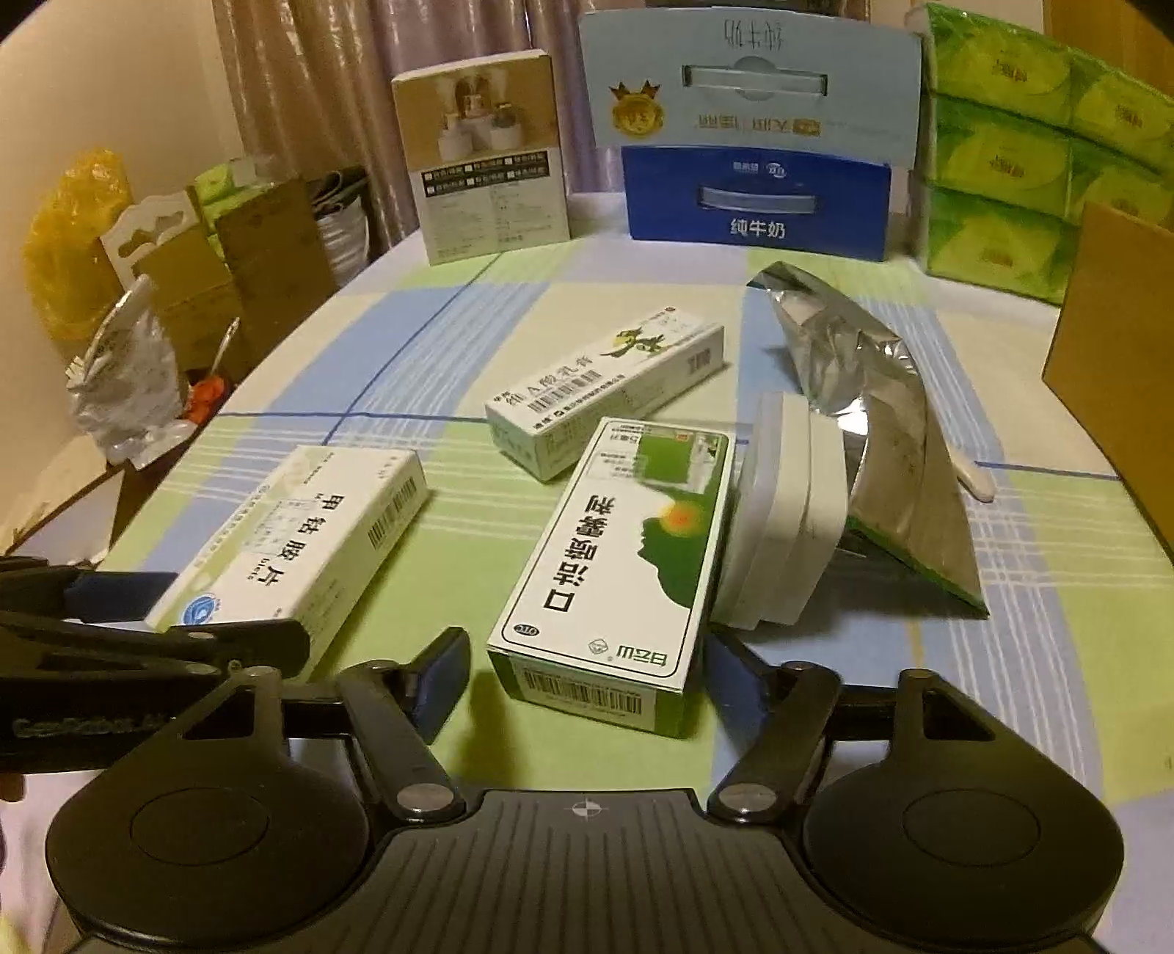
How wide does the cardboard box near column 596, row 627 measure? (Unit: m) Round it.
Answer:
0.05 m.
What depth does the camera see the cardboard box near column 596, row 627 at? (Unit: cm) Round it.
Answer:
14 cm.
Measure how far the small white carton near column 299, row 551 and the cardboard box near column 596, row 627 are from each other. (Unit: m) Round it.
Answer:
0.11 m.
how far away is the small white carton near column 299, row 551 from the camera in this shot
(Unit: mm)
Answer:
180 mm.
